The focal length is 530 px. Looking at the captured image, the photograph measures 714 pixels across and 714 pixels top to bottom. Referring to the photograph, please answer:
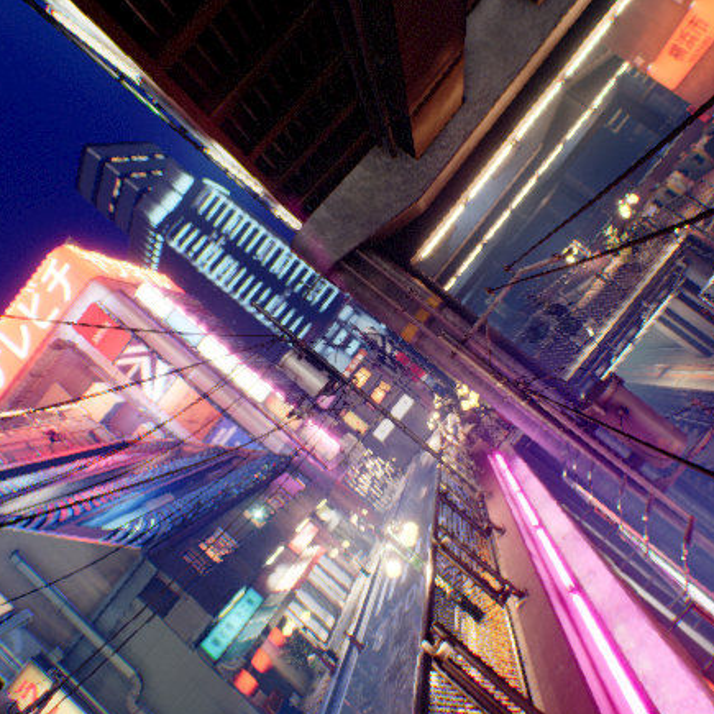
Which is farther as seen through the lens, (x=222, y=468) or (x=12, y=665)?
(x=222, y=468)

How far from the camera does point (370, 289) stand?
15.2m

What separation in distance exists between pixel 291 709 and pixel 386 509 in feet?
79.1

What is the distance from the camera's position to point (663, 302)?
1931cm

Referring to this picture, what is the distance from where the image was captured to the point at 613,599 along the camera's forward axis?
6.17 meters

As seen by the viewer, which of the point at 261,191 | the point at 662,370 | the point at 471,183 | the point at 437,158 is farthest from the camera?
the point at 662,370

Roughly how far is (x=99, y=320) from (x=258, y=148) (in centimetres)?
3438

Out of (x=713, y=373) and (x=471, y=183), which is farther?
(x=713, y=373)

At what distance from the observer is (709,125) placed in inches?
823

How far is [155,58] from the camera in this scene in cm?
755

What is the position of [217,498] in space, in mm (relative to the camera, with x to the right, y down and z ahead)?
(-5776, 5838, 22491)

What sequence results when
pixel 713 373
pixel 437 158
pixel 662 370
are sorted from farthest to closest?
pixel 662 370 → pixel 713 373 → pixel 437 158

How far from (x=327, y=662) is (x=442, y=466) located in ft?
35.2

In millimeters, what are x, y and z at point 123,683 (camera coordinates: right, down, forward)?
(-7381, 10363, 17519)

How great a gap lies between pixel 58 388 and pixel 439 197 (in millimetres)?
35566

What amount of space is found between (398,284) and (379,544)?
2041 centimetres

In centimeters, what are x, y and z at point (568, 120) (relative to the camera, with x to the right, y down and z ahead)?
(1200, -1341, 2867)

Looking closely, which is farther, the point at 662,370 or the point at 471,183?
the point at 662,370

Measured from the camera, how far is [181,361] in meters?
40.4

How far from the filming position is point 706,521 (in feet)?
45.6

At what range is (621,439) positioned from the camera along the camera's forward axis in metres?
9.08

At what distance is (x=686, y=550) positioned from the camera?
13971 mm

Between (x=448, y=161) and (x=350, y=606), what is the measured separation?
19.8 m
